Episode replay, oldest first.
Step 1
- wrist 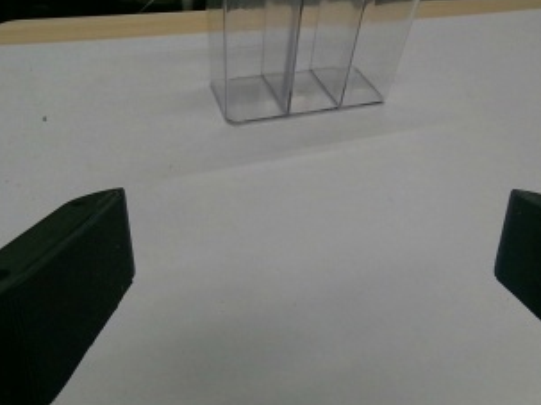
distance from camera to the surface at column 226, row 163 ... 24.0 cm
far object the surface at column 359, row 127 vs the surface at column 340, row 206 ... the surface at column 359, row 127
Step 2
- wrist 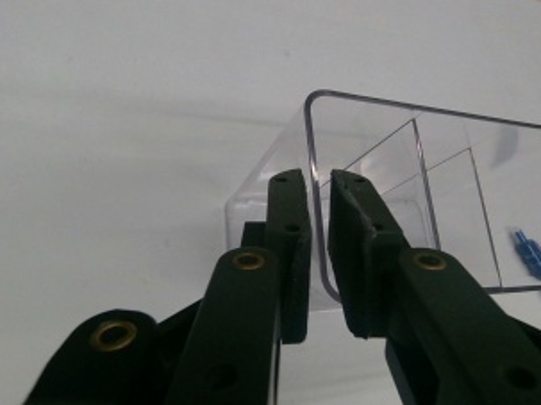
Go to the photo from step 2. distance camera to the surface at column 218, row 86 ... 22.0 cm
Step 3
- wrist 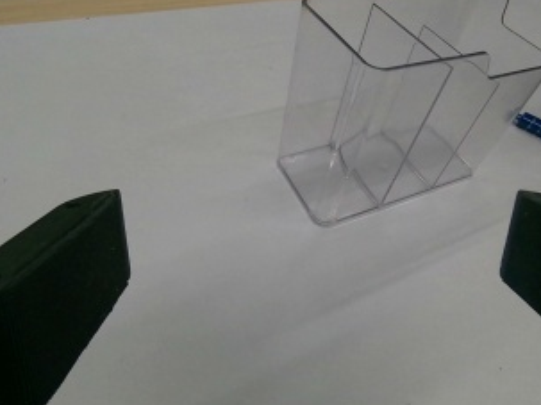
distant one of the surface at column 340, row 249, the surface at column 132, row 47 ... the surface at column 132, row 47
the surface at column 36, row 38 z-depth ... 30.4 cm
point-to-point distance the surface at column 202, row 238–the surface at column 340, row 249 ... 7.4 cm
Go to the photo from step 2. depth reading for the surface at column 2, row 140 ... 17.7 cm
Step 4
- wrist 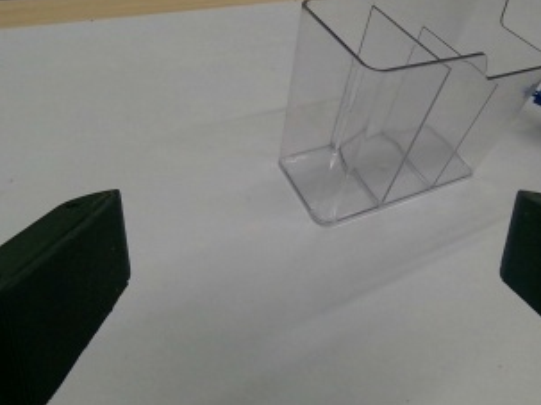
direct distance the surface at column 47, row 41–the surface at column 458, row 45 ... 30.1 cm
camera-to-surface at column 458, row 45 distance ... 23.6 cm
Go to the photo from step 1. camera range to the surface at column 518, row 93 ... 32.2 cm
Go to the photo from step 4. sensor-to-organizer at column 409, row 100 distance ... 16.2 cm
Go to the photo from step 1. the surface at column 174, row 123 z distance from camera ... 26.3 cm
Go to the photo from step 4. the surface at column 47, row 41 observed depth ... 30.7 cm
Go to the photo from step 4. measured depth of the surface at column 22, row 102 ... 26.2 cm
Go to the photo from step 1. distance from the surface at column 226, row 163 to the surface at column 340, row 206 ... 7.5 cm
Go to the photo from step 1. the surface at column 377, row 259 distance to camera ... 19.9 cm
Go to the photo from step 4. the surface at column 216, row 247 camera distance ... 20.7 cm
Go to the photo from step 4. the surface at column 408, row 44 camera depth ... 18.0 cm
